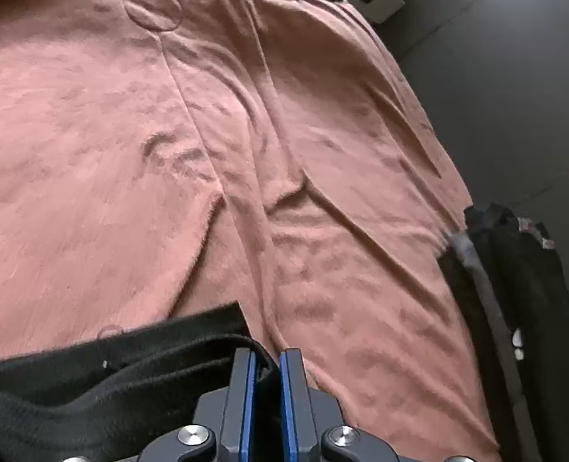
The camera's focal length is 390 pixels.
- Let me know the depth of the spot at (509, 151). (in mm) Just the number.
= 1116
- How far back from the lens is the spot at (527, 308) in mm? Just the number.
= 332
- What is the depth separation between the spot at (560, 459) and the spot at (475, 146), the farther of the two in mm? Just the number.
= 915
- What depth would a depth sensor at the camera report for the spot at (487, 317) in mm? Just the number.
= 356
